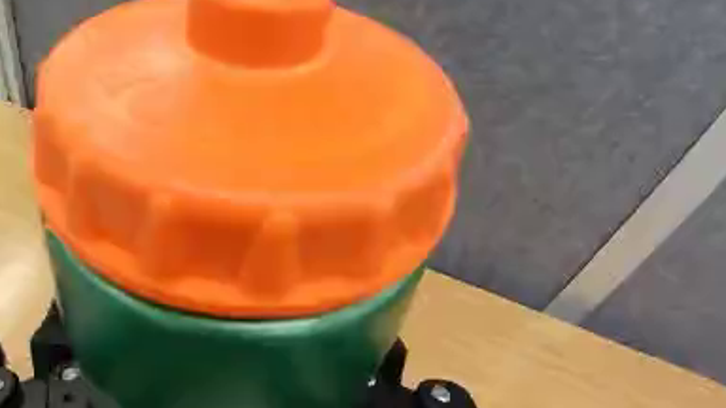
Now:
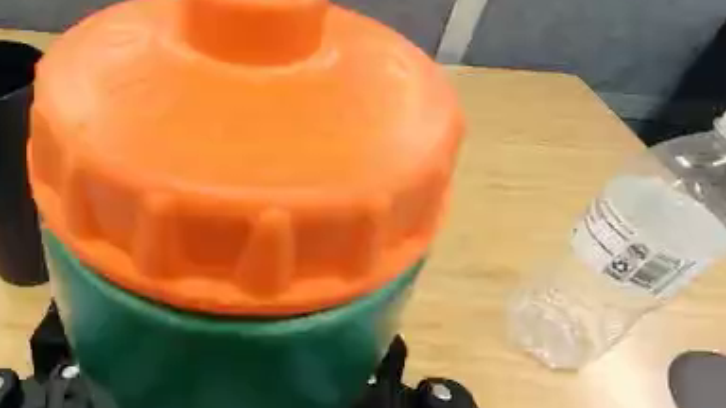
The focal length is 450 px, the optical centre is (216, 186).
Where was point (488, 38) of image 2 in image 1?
[627, 306]
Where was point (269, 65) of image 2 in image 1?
moved
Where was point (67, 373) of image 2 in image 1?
on the gripper
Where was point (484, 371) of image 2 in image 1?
out of view
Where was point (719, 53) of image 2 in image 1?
out of view
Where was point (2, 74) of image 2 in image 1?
out of view
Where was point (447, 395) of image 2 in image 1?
on the gripper
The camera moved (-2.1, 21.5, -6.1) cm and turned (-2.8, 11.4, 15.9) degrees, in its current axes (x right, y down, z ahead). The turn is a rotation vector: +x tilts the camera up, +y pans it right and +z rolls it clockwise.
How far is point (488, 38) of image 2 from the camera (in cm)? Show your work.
Same point in image 1: (627, 306)
Lens distortion: too large to triangulate
Depth ~ 67.3 cm
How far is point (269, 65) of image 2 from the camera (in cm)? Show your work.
Same point in image 1: it moved, so can't triangulate
Depth ~ 6.1 cm
